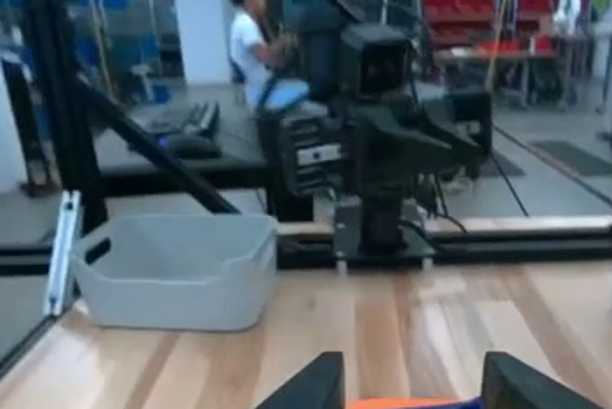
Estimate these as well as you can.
Q: What would you say the width of the basket is?
A: The basket: about 0.200 metres.
Q: What distance separates the basket from the camera?
A: Roughly 0.547 metres from the viewpoint.
